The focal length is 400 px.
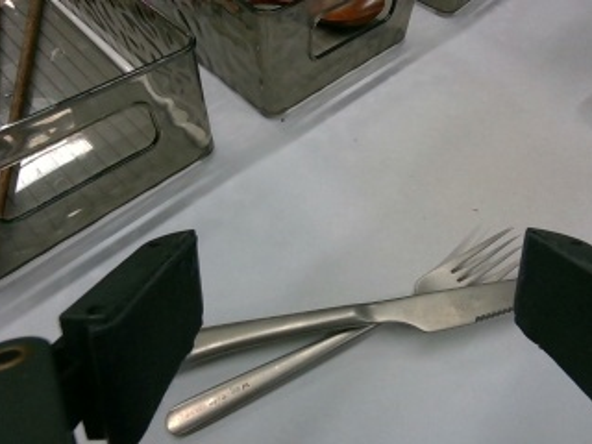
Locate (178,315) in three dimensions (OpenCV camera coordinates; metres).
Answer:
(-0.025, 0.020, 0.087)

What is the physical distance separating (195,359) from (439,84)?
0.254 meters

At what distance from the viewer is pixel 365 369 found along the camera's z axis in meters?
0.188

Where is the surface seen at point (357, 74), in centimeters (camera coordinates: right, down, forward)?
(4.8, -11.2, 30.1)

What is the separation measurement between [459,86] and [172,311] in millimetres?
288

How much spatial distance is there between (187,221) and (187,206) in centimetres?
1.0

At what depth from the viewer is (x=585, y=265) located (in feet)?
0.234

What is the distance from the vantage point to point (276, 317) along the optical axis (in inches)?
7.78

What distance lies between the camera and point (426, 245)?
22.4cm

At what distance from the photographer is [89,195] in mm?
213

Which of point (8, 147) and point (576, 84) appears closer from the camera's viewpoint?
point (8, 147)

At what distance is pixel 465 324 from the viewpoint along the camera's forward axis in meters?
0.185

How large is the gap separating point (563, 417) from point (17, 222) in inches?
10.60

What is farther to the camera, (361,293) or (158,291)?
(361,293)

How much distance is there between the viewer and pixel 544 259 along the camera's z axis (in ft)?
0.268

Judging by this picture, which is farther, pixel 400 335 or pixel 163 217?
pixel 163 217

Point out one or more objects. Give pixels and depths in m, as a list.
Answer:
- knife (343, 317): 0.192 m

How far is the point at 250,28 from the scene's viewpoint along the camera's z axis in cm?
22.4
